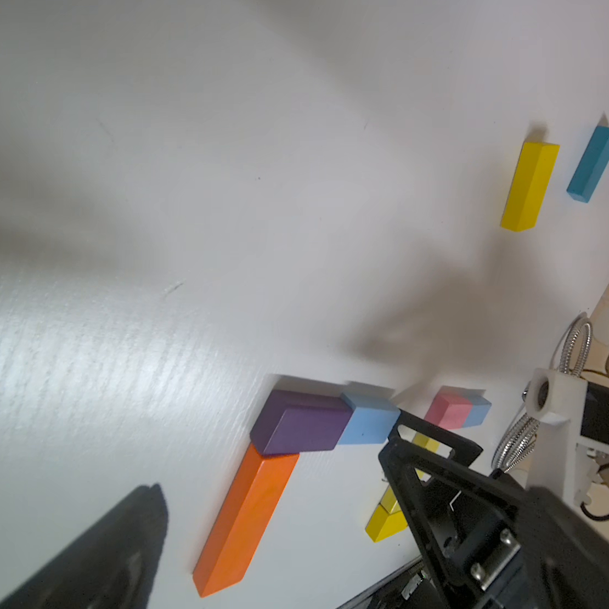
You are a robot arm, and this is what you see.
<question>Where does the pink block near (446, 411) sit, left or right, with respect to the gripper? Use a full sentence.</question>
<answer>To grasp the pink block near (446, 411), the jaws have to slide right.</answer>
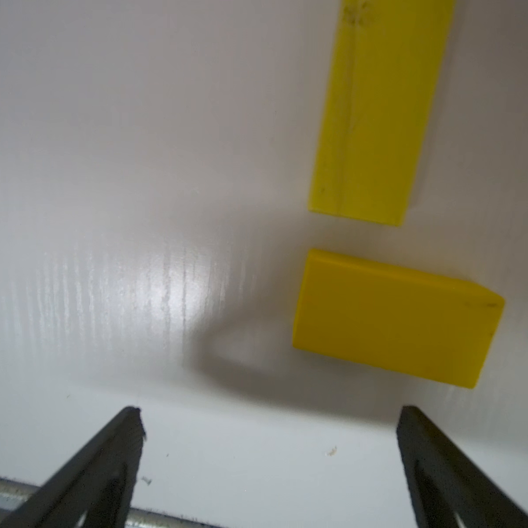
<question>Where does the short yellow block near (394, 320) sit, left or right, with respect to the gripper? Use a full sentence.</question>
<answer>To grasp the short yellow block near (394, 320), the jaws have to slide right.</answer>
